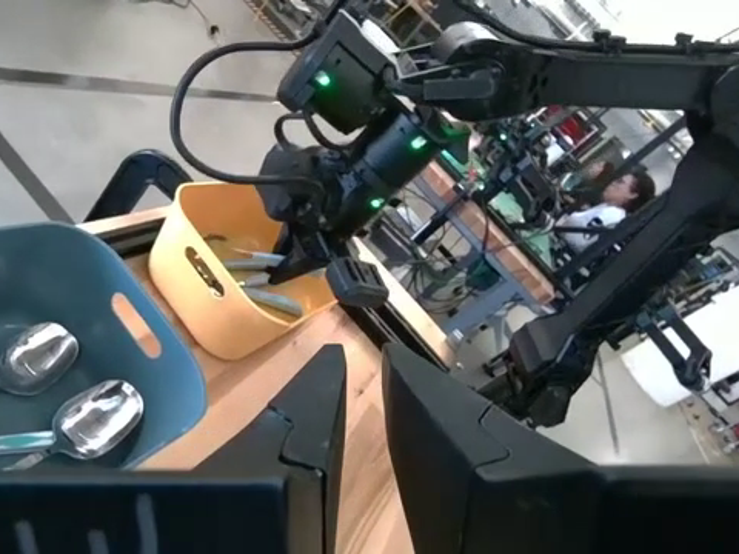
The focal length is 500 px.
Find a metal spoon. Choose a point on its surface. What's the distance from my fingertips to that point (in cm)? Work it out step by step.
Where the fingertips would meet: at (366, 369), depth ≈ 11.0 cm
Metal spoon: at (96, 417), depth ≈ 28.3 cm
Ahead = object depth - fingertip depth = 28.3 - 11.0 = 17.3 cm
Right of the fingertips ≈ -13.8 cm
Down from the fingertips ≈ 5.8 cm
Distance = sqrt(ahead^2 + right^2 + down^2) = sqrt(17.3^2 + (-13.8)^2 + 5.8^2) = 22.9 cm
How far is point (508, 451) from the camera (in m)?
0.061
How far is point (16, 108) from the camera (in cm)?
177.3
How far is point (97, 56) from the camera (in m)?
2.374
